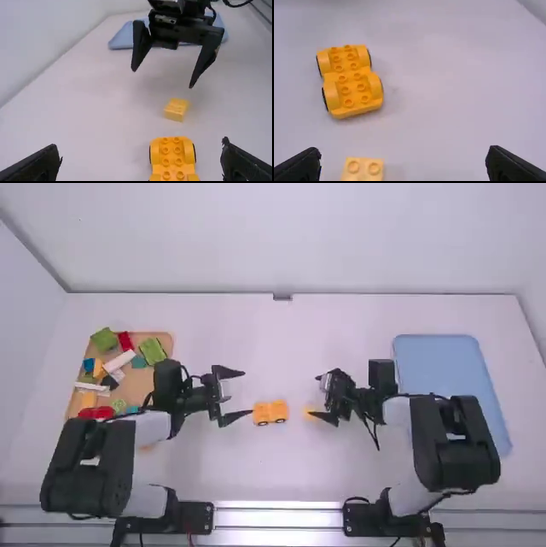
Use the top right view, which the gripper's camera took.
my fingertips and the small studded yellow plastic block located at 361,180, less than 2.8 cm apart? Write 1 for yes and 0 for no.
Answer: 0
